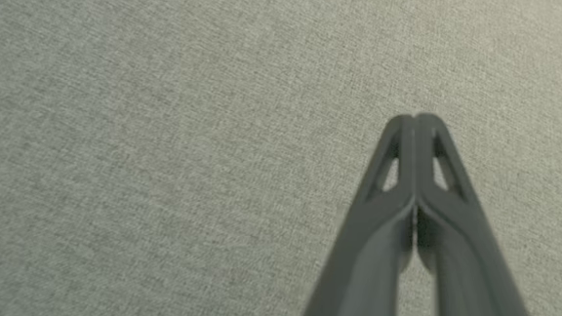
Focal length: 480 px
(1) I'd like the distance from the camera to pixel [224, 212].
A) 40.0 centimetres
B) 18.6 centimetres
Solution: B) 18.6 centimetres
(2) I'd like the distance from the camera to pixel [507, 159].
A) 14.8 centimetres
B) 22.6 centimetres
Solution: B) 22.6 centimetres
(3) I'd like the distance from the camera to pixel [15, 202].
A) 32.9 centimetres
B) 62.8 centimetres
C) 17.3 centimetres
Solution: C) 17.3 centimetres
